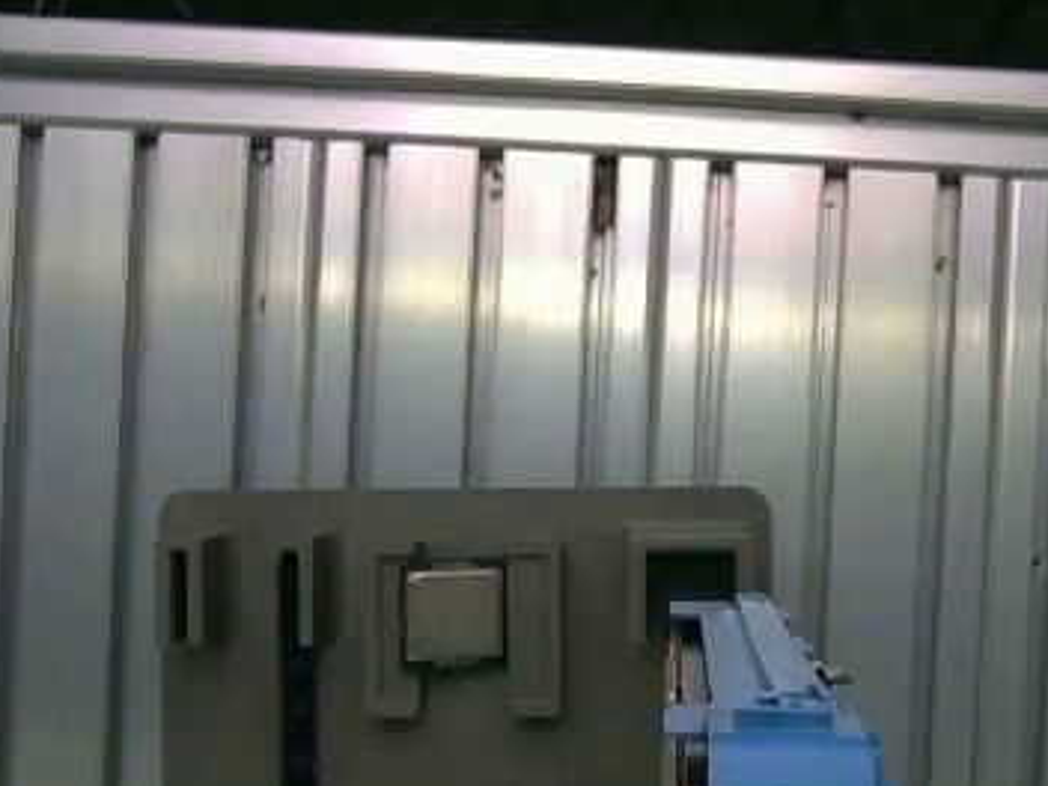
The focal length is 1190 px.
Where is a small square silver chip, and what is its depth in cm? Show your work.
Pixel: (448, 614)
Edges: (403, 616), (504, 616)
Size in the image = 504 - 403 = 101 px
Physical size: about 3.3 cm
Depth = focal length * physical size / size in the image = 1190 * 3.3 / 101 = 38.9 cm
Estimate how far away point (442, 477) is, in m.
0.408
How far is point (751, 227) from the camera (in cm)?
41.1
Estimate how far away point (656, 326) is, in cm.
41.2
